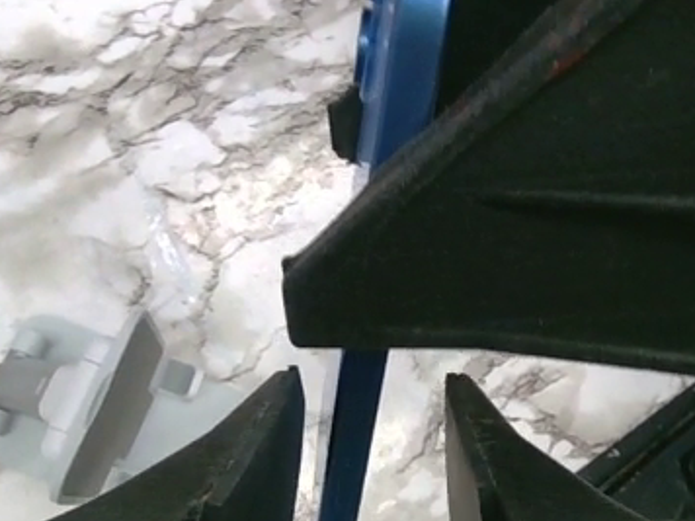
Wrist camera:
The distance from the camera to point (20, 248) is 14 inches.
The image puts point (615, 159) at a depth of 4 inches.
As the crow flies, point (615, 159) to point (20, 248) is 12 inches.
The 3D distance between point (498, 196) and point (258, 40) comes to 14 inches.
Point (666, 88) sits 4 inches from the camera.
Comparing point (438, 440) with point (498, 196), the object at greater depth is point (438, 440).
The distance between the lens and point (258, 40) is 16 inches.
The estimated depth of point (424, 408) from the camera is 16 inches.
